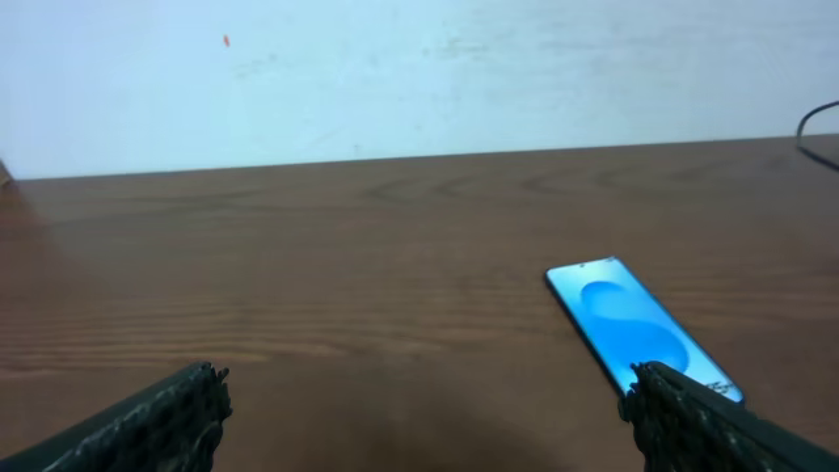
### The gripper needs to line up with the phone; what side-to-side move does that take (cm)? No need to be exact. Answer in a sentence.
The left/right gap between the gripper fingers and the phone measures 16 cm to the right.

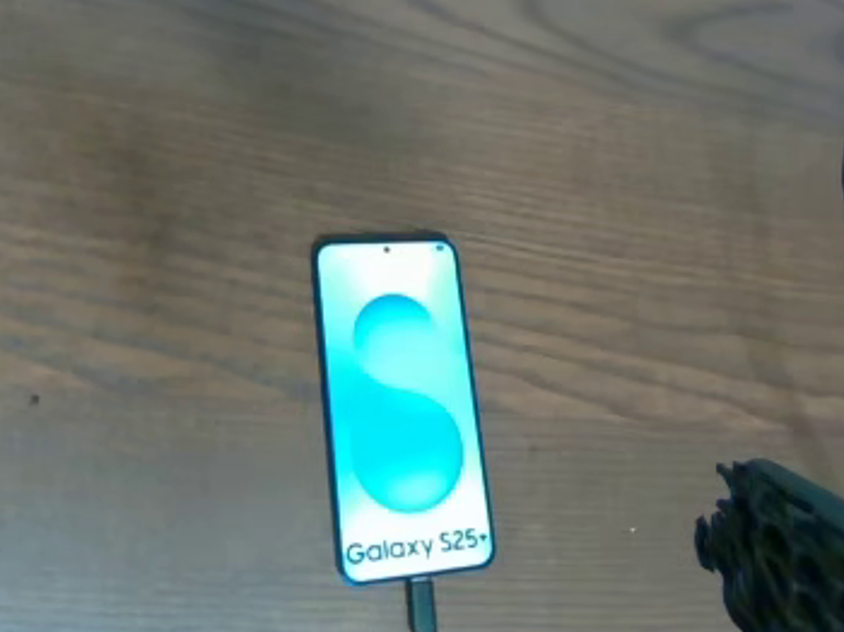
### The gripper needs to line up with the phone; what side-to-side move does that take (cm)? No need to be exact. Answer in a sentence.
The left/right gap between the gripper fingers and the phone measures 3 cm to the right.

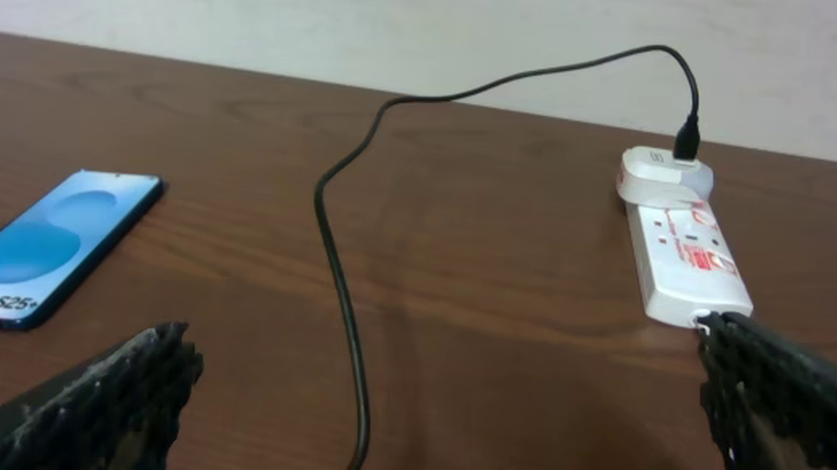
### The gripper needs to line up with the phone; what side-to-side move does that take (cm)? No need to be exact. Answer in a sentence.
The left/right gap between the gripper fingers and the phone measures 26 cm to the left.

